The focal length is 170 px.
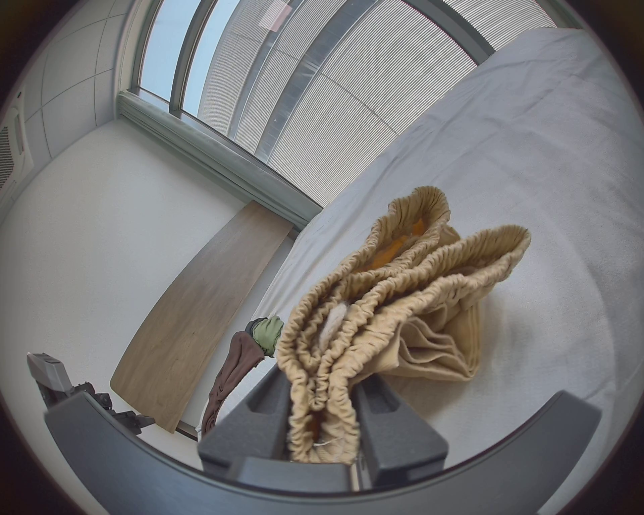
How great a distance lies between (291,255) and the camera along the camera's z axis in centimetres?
104.7

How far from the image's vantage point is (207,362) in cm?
67.8

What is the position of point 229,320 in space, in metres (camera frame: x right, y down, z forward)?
(-0.493, 0.336, 0.836)

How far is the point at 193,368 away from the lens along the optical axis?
626 millimetres

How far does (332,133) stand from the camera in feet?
3.082

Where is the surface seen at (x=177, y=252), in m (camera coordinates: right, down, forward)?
(-0.874, -0.031, 0.875)

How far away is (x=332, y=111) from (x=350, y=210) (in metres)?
0.726

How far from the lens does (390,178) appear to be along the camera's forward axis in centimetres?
41.6

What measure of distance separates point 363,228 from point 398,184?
5.08 inches

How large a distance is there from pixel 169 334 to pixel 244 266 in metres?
0.568

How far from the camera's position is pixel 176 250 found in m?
0.871

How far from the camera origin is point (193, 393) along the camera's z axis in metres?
0.571

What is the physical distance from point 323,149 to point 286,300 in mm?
984

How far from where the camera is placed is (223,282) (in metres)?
0.913

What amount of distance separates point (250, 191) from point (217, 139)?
19.96 inches

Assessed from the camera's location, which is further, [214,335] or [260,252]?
[260,252]

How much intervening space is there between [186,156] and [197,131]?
0.885 feet

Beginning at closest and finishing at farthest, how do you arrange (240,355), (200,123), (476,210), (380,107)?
(476,210) → (240,355) → (380,107) → (200,123)

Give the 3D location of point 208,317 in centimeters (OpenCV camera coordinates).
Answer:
(-59.0, 31.3, 78.4)

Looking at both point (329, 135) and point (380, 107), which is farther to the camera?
point (329, 135)

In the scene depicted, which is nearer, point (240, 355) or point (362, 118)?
point (240, 355)

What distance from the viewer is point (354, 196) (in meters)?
0.638

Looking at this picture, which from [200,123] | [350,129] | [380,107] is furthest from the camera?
[200,123]
